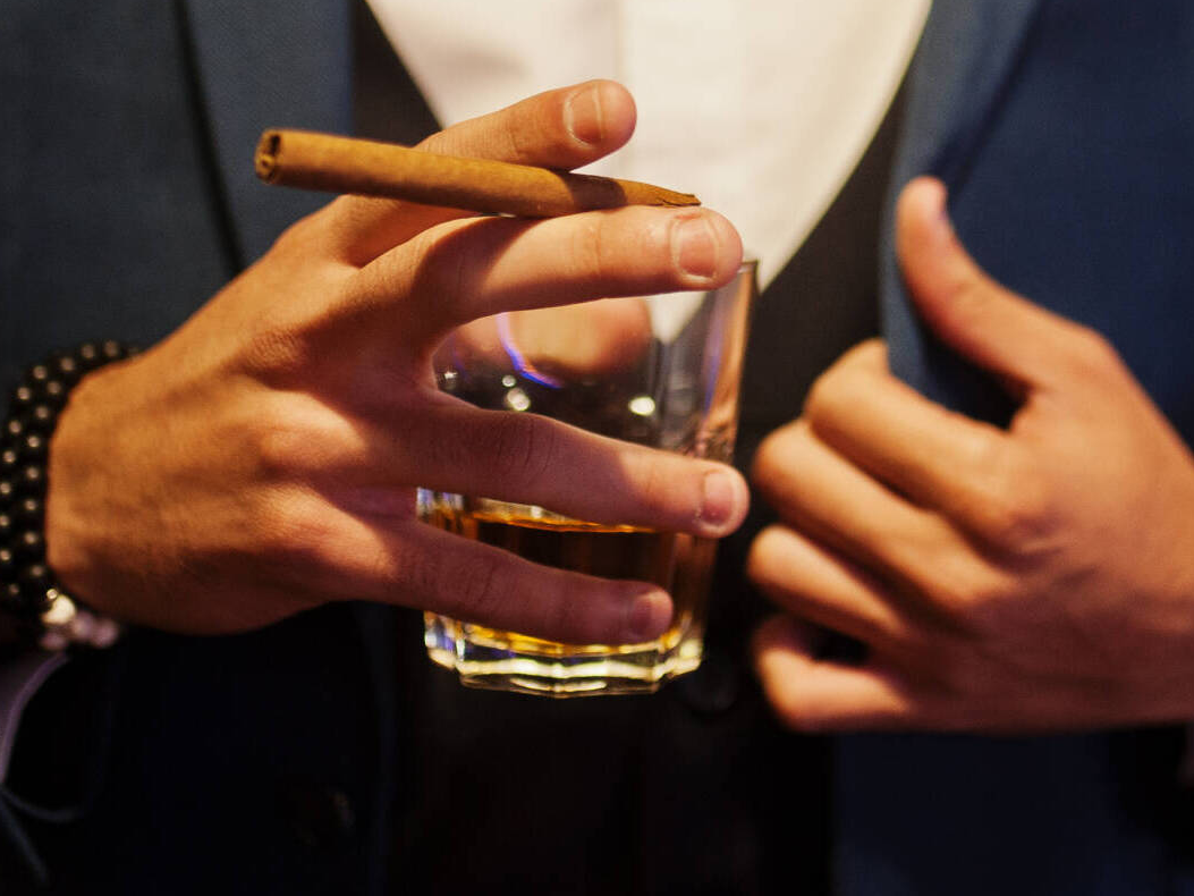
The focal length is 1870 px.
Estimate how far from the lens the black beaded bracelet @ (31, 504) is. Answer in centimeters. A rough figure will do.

Approx. 49 centimeters

